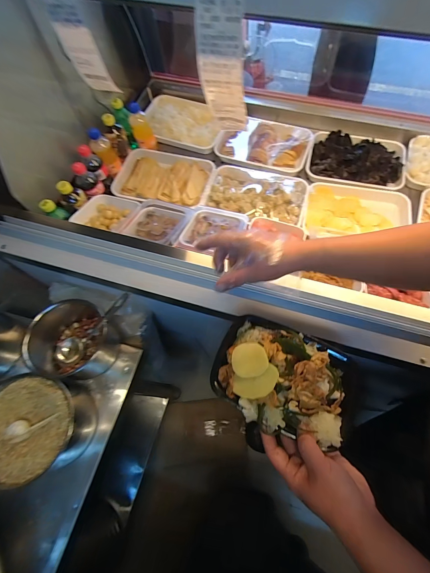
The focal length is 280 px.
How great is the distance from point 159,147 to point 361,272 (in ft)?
2.907

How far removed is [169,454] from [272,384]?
41.23 inches

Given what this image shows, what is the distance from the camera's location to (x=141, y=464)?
124.0 centimetres

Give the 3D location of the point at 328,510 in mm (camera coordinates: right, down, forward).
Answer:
(134, 261, 318)

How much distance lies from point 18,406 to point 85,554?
0.791 metres

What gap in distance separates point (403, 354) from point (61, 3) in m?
0.718

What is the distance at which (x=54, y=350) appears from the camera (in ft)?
2.175

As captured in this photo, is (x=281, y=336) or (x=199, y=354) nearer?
(x=281, y=336)

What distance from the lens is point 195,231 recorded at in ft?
2.547

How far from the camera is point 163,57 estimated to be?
1102mm

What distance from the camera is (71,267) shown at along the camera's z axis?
62.7 cm

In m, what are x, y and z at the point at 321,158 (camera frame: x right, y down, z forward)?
(0.349, -0.419, 0.885)

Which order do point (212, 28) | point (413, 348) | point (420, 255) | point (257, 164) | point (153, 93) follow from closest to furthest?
point (212, 28) < point (420, 255) < point (413, 348) < point (257, 164) < point (153, 93)

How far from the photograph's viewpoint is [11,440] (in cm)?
53.6

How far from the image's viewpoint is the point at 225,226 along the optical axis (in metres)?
0.772

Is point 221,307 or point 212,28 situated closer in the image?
point 212,28

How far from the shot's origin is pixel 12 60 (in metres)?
1.087

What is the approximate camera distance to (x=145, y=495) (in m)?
1.190

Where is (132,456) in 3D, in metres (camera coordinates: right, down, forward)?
(-0.348, 0.735, 1.245)

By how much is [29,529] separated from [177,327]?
2.133 ft

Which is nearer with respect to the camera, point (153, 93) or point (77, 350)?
point (77, 350)

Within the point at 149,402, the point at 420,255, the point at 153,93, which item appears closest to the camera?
the point at 420,255

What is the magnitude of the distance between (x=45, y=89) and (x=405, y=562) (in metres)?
1.636
